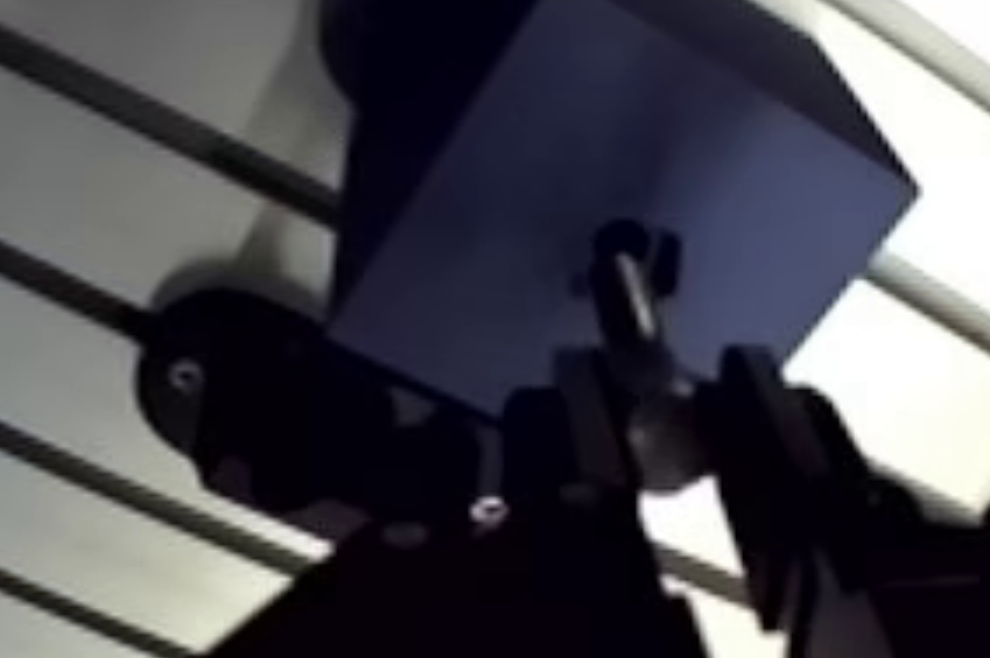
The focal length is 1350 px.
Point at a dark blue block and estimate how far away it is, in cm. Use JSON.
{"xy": [585, 96], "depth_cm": 20.7}
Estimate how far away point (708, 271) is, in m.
0.223
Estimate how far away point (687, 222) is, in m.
0.218
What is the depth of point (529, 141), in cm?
21.1
